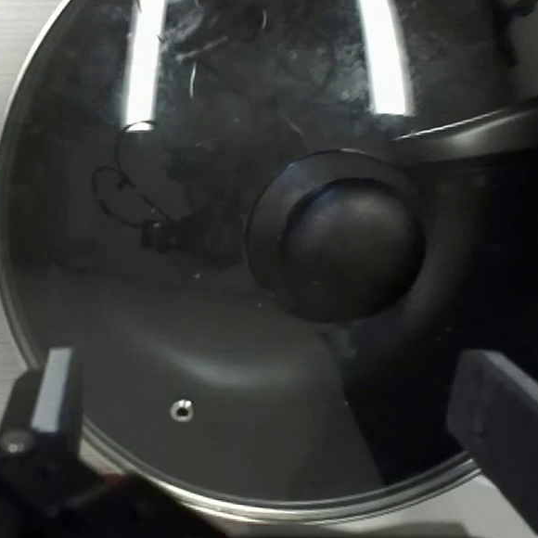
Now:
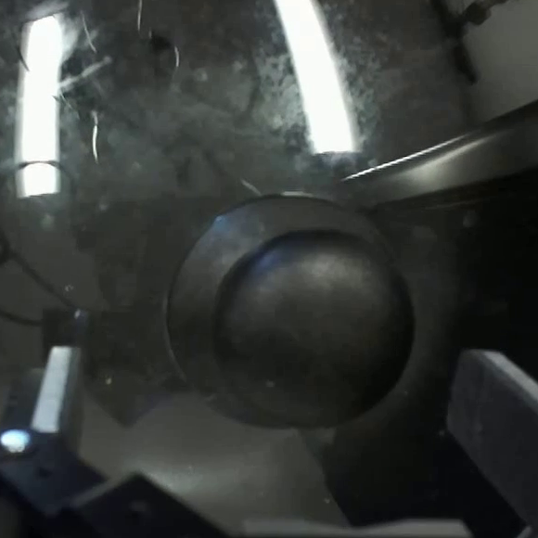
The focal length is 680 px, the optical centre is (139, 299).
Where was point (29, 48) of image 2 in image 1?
[164, 25]
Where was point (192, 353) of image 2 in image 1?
[259, 264]
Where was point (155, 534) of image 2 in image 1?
on the gripper
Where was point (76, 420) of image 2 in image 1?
on the gripper
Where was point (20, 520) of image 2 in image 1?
on the gripper
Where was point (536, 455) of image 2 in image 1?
on the gripper
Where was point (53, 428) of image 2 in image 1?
on the gripper
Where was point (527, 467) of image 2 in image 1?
on the gripper
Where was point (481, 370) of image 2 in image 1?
on the gripper
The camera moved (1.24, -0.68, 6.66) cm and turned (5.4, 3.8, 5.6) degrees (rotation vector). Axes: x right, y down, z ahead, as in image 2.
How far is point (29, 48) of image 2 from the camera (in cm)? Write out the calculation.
Same point in image 1: (164, 25)
Lens distortion: small
Corrected for the turn = (164, 25) rotated by (-5.4, -3.8, -5.6) degrees = (96, 98)
Parallax in x = 96 - 29 = 67 px
Pixels from centre = 96 - 139 = -43 px
Depth = (focal length · move right - pixels from centre · move ahead) / parallax = (680 · 1.24 - (-43) · 6.66) / 67 = (843.2 - (-286.38)) / 67 = 1129.58 / 67 = 16.9 cm
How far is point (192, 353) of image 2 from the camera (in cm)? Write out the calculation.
Same point in image 1: (259, 264)
Lens distortion: small
Corrected for the turn = (259, 264) rotated by (-5.4, -3.8, -5.6) degrees = (212, 319)
Parallax in y = 319 - 353 = -34 px
Pixels from centre = 319 - 299 = 20 px
Depth = (focal length · move down - pixels from centre · move ahead) / parallax = (680 · (-0.68) - 20 · 6.66) / (-34) = (-462.4 - 133.2) / (-34) = -595.6 / (-34) = 17.5 cm
